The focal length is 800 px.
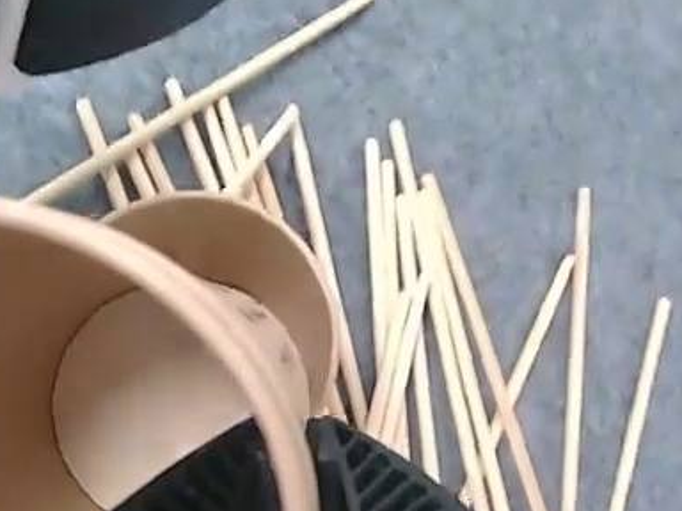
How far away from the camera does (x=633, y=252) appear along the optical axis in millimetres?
355

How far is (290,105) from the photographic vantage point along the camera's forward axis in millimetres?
322

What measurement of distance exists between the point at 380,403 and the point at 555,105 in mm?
161

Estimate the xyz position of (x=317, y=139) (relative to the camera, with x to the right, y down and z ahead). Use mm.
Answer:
(-10, -46, 324)

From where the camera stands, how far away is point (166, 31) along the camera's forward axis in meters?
0.182

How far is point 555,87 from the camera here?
36.6 cm

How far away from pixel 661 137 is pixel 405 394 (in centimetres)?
18.0

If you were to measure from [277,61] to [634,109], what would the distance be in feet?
0.560

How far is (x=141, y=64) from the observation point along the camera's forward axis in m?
0.311

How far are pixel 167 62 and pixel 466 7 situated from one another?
0.136 metres

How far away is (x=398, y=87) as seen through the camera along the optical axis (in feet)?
1.120

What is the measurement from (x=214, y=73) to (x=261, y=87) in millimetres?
19

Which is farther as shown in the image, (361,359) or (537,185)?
(537,185)

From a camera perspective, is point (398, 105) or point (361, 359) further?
point (398, 105)

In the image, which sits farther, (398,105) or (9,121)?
(398,105)

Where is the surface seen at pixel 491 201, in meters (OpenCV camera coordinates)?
(0.064, -0.023, 0.341)

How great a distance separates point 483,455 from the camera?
306 mm

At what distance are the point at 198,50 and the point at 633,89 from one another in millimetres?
202

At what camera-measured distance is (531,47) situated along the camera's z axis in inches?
14.46

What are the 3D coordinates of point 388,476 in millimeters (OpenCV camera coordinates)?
(7, 32, 113)

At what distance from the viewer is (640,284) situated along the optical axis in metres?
0.353
